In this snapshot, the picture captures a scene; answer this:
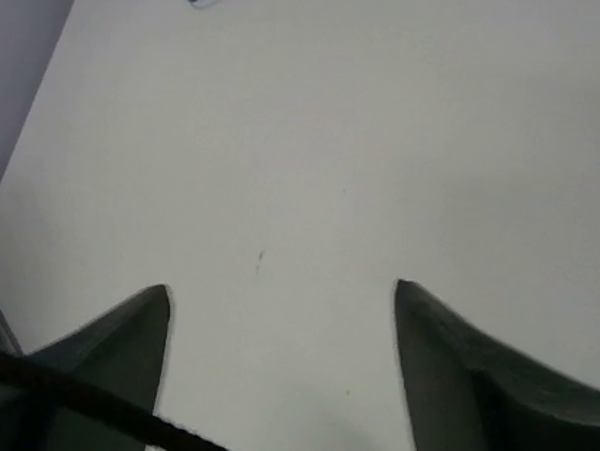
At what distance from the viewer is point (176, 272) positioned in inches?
14.46

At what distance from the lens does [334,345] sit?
268mm

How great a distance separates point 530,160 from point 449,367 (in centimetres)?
15.0

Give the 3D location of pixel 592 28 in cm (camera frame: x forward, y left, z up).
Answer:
(21.9, -11.3, 7.6)

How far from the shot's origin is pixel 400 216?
25.9 cm

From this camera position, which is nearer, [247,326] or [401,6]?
[401,6]

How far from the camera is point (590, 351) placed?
7.60 inches

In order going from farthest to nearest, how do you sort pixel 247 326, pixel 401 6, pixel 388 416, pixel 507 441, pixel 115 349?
pixel 247 326, pixel 401 6, pixel 388 416, pixel 115 349, pixel 507 441

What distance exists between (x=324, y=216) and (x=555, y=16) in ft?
0.445

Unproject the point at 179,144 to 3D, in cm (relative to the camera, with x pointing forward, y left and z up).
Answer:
(39.9, 8.4, 5.6)

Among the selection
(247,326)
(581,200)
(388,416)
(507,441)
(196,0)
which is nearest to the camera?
(507,441)

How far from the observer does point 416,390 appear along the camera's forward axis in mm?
126

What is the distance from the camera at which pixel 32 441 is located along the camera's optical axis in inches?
2.96

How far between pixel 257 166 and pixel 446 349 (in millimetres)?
249

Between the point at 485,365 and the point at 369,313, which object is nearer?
the point at 485,365

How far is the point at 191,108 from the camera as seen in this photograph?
40.0 cm

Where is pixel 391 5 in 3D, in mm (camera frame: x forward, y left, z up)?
(293, -47, 113)

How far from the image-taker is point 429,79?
10.48 inches

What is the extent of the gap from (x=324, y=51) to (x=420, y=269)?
0.468 ft

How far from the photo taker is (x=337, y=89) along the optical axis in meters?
0.305

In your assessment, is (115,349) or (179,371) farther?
(179,371)

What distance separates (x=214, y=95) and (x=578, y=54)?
23.4 centimetres

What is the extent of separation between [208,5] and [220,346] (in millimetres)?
248
